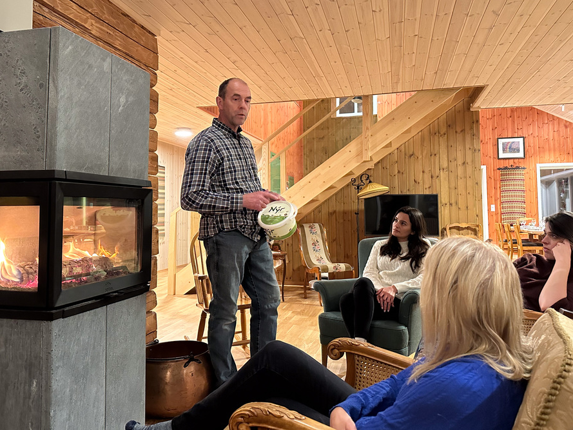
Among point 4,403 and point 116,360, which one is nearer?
point 4,403

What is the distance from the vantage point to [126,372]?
1.85 meters

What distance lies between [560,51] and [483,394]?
3.84 meters

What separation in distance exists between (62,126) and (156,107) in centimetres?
177

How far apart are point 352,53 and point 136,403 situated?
2.95 metres

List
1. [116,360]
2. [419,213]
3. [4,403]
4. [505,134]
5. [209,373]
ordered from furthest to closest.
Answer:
[505,134], [419,213], [209,373], [116,360], [4,403]

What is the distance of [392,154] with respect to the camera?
6.57 meters

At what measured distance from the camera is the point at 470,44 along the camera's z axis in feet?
11.4

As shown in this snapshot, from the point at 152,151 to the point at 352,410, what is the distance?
8.36 feet

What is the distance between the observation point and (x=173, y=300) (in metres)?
5.55

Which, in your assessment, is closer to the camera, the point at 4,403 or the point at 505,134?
the point at 4,403

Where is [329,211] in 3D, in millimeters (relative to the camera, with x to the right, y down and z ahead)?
(659, -51, 6830)

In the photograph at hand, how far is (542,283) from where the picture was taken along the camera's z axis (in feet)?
8.05

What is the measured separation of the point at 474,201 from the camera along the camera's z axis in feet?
20.6

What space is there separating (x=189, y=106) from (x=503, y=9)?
347 cm

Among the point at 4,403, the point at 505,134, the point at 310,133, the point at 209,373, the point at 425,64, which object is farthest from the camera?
the point at 505,134

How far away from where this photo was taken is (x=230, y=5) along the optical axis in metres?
2.78

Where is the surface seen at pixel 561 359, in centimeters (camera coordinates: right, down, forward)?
(49, 26, 80)

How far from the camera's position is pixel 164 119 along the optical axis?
598 centimetres

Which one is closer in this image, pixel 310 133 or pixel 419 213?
pixel 419 213

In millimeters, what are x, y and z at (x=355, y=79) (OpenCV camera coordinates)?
(659, -1295, 4209)

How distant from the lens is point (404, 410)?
92 centimetres

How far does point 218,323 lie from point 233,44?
2.22 meters
